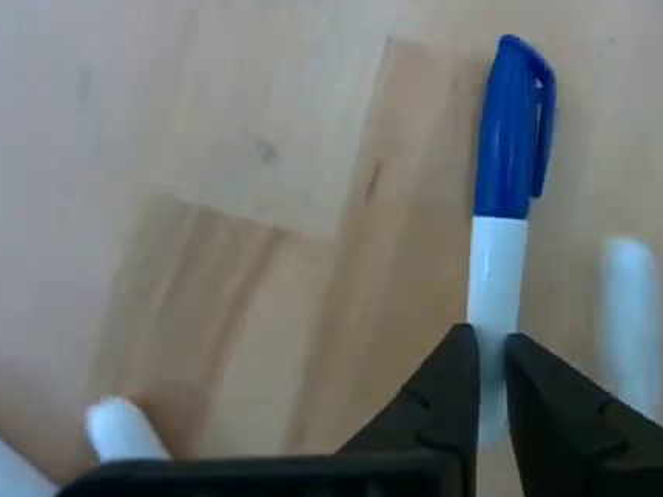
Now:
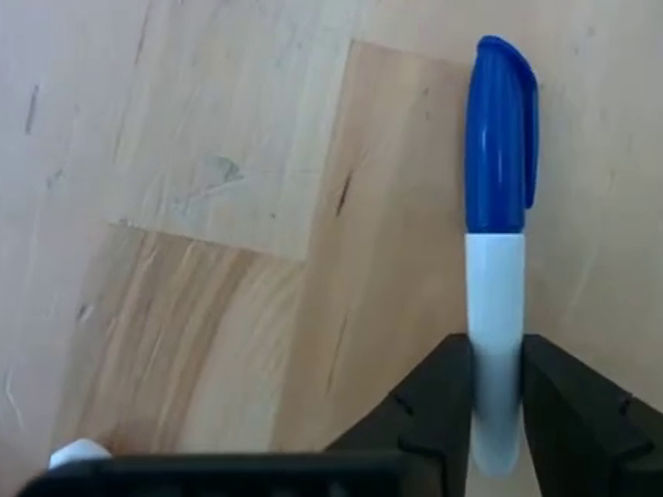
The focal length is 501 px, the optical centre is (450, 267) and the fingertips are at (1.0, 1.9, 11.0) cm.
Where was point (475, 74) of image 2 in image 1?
[494, 69]
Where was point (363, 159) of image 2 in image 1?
[392, 148]
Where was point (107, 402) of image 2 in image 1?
[141, 363]
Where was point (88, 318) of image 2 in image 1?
[128, 283]
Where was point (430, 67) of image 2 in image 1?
[461, 66]
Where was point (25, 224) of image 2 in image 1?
[73, 193]
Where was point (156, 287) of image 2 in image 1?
[194, 258]
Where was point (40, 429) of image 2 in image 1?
[75, 382]
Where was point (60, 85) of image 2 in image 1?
[113, 66]
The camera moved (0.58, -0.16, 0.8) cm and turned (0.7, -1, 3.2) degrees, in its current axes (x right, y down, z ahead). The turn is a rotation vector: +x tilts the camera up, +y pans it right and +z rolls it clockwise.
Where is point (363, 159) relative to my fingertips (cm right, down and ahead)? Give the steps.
Match in image 1: (392, 148)
Lens distortion: small
Corrected for the turn = (392, 148) rotated by (-0.7, 1, -3.2) degrees = (395, 158)
Disparity in x = 395 - 363 = 32 px
Pixels from centre = 395 - 450 = -55 px
Depth = (focal length * move right - pixels from centre * move ahead) / disparity = (501 * 0.58 - (-55) * 0.8) / 32 = (290.58 - (-44)) / 32 = 334.58 / 32 = 10.5 cm
Right of the camera = (x - centre x) * depth / focal length = (363 - 450) * 10.5 / 501 = -1.8 cm
Down from the camera = (y - centre y) * depth / focal length = (159 - 267) * 10.5 / 501 = -2.3 cm
From the fingertips = (right, down, depth) - fingertips = (-1.8, -2.3, 10.5) - (1.0, 1.9, 11.0) = (-2.8, -4.2, -0.5) cm
Between the fingers? no
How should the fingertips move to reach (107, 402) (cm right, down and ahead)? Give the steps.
Match in image 1: (141, 363)
Lens distortion: small
Corrected for the turn = (141, 363) rotated by (-0.7, 1, -3.2) degrees = (158, 385)
Disparity in x = 158 - 107 = 51 px
Pixels from centre = 158 - 450 = -292 px
Depth = (focal length * move right - pixels from centre * move ahead) / disparity = (501 * 0.58 - (-292) * 0.8) / 51 = (290.58 - (-233.6)) / 51 = 524.18 / 51 = 10.3 cm
Right of the camera = (x - centre x) * depth / focal length = (107 - 450) * 10.3 / 501 = -7.1 cm
Down from the camera = (y - centre y) * depth / focal length = (402 - 267) * 10.3 / 501 = 2.8 cm
From the fingertips = (right, down, depth) - fingertips = (-7.1, 2.8, 10.3) - (1.0, 1.9, 11.0) = (-8.1, 0.9, -0.7) cm
Between the fingers? no
